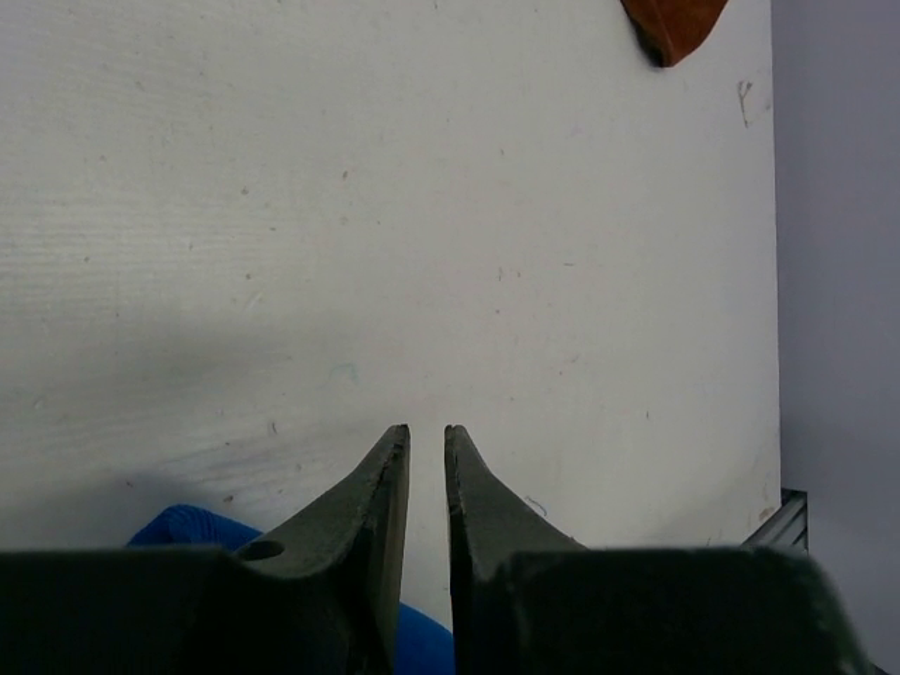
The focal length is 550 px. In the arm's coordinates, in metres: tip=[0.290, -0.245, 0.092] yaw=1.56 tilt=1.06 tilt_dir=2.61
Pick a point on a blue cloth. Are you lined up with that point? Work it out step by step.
Blue cloth: pixel (423, 653)
Where the gripper would land if lowered straight down: (288, 407)
Gap right in the picture: about 0.038 m
Gap up in the picture: about -0.094 m
Picture right, in the arm's axes = (cos(yaw), sin(yaw)) = (cos(1.56), sin(1.56)) = (0.011, 1.000)
Picture up, in the arm's axes = (-sin(yaw), cos(yaw)) = (-1.000, 0.011)
Move = gap right * picture right + gap up * picture up = 0.038 * (0.011, 1.000) + (-0.094) * (-1.000, 0.011) = (0.094, 0.037) m
New position = tip + move = (0.290, -0.245) + (0.094, 0.037) = (0.384, -0.208) m
Length of the move = sqrt(0.094^2 + 0.037^2) = 0.101 m
Lined up (within 0.02 m)? 0.101 >= 0.02, so no
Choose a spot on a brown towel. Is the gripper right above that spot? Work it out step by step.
Brown towel: pixel (672, 27)
Where the gripper would land if lowered straight down: (288, 407)
Gap right in the picture: about 0.290 m
Gap up in the picture: about 0.263 m
Picture right, in the arm's axes = (cos(yaw), sin(yaw)) = (cos(1.56), sin(1.56)) = (0.011, 1.000)
Picture up, in the arm's axes = (-sin(yaw), cos(yaw)) = (-1.000, 0.011)
Move = gap right * picture right + gap up * picture up = 0.290 * (0.011, 1.000) + 0.263 * (-1.000, 0.011) = (-0.260, 0.293) m
New position = tip + move = (0.290, -0.245) + (-0.260, 0.293) = (0.030, 0.048) m
Length of the move = sqrt((-0.260)^2 + 0.293^2) = 0.392 m
Lined up (within 0.02 m)? 0.392 >= 0.02, so no
